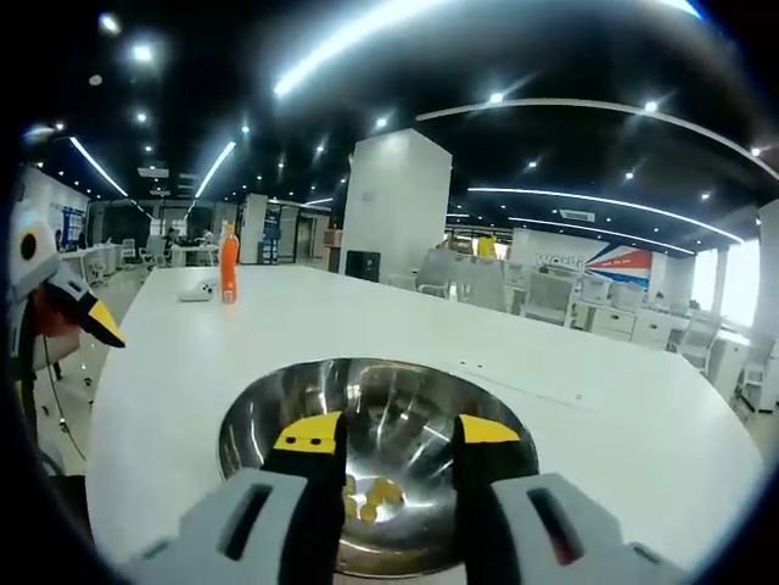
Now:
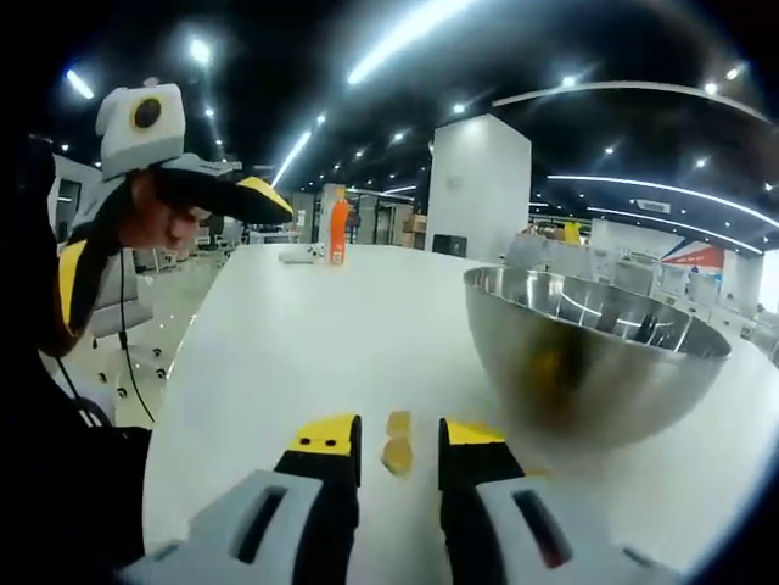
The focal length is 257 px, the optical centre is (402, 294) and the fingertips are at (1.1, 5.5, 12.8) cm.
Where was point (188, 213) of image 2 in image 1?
[70, 319]
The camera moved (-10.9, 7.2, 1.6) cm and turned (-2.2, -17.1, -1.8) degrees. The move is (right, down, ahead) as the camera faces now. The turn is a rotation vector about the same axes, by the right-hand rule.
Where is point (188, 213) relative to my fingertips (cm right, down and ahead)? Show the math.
Same point in image 1: (70, 319)
Lens distortion: too large to triangulate
Depth ≈ 15.0 cm
Right of the camera ≈ -17.8 cm
Down from the camera ≈ -6.7 cm
From the fingertips = (right, down, depth) − fingertips = (-17.8, -6.7, 15.0) − (1.1, 5.5, 12.8) = (-18.9, -12.2, 2.2) cm
Would the fingertips close on that exact spot? no
